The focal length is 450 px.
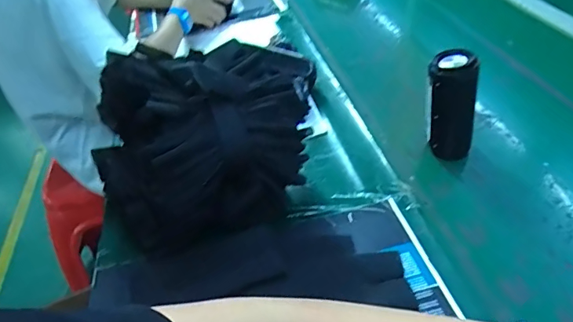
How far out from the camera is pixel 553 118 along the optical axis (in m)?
0.669

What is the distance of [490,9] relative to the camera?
93.5 cm

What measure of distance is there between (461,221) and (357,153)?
0.169 meters

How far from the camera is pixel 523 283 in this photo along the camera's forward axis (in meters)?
0.472

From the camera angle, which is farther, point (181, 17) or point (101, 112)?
point (181, 17)

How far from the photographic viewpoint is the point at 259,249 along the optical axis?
49.4cm

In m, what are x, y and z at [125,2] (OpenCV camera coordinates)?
(-0.359, -0.354, 1.008)

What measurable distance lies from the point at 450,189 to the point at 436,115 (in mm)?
101

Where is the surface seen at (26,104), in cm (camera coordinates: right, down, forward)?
(-51.5, -11.1, 89.3)

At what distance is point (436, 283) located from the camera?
47.5cm

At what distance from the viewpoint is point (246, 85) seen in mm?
492

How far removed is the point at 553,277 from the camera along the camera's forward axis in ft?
1.556

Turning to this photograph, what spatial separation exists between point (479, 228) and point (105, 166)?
46.6 centimetres

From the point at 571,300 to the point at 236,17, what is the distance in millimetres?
818

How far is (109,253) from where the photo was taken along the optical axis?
1.789ft

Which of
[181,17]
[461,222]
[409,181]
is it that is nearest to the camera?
[461,222]

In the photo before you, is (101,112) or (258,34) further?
(258,34)

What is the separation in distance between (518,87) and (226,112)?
1.648 ft

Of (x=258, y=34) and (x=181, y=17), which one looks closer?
(x=181, y=17)

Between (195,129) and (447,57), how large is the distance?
12.98 inches

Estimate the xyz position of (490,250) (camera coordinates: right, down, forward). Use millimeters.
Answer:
(231, 101, 509)

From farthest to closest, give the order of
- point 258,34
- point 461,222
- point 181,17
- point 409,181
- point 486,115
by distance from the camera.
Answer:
point 258,34
point 181,17
point 486,115
point 409,181
point 461,222

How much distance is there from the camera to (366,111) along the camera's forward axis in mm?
724
